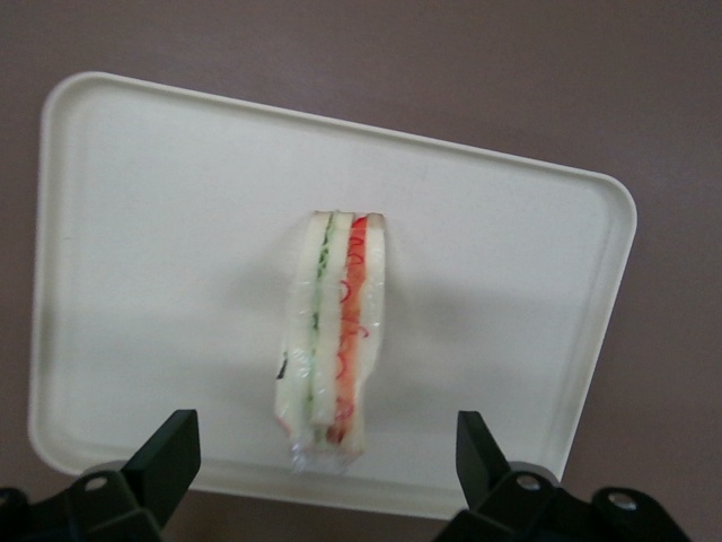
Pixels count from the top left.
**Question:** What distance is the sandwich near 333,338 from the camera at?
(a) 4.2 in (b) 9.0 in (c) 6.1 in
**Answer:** b

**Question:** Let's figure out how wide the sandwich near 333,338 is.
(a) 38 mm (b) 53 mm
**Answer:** b

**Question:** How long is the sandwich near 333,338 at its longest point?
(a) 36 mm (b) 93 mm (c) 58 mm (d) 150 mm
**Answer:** d

